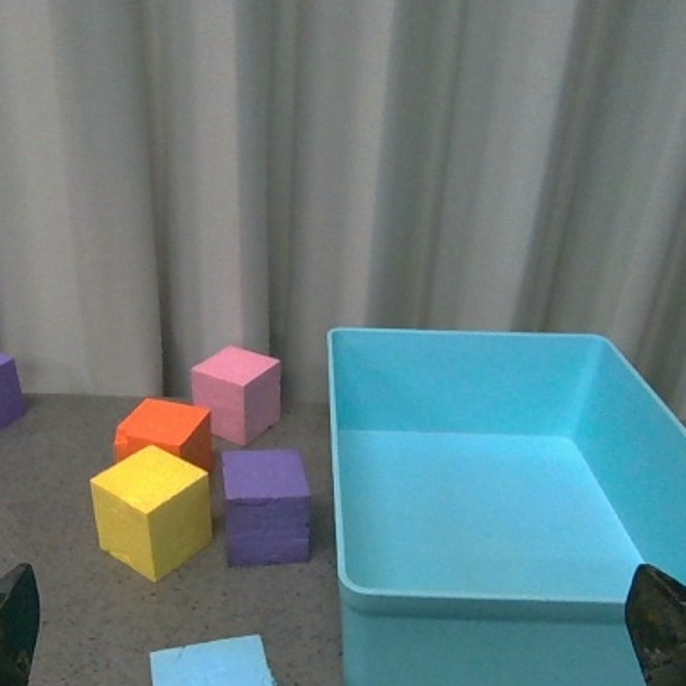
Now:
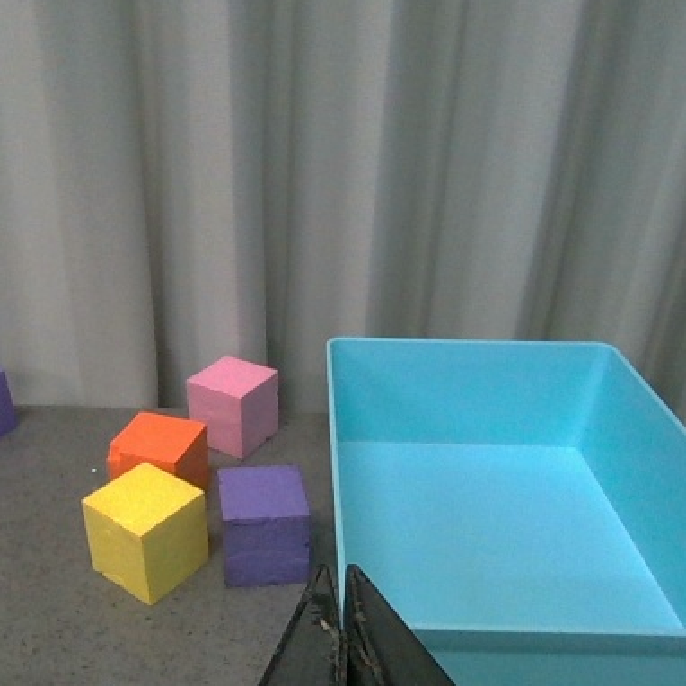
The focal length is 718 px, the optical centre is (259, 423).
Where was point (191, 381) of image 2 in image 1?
[195, 370]
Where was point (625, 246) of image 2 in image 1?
[620, 241]
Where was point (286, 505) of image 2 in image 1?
[287, 487]
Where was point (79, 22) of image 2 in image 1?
[91, 19]
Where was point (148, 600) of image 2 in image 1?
[153, 577]
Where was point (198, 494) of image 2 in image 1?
[202, 475]
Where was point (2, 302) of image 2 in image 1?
[12, 292]
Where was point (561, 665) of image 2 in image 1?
[548, 633]
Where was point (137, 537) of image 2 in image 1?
[144, 515]
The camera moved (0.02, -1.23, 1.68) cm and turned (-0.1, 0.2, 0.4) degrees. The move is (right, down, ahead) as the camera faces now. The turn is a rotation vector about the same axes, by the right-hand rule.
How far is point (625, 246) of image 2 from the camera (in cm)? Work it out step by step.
Same point in image 1: (620, 241)
Lens distortion: small
Without the rotation = (620, 241) rotated by (0.1, -0.2, -0.4) degrees = (616, 237)
Parallax in x = 616 - 625 = -9 px, too small to triangulate
Depth: about 63.6 cm
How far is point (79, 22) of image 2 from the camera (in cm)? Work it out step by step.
Same point in image 1: (91, 19)
Lens distortion: small
Without the rotation = (91, 19) rotated by (0.1, -0.2, -0.4) degrees = (85, 18)
Parallax in x = 85 - 79 = 6 px, too small to triangulate
Depth: about 54.1 cm
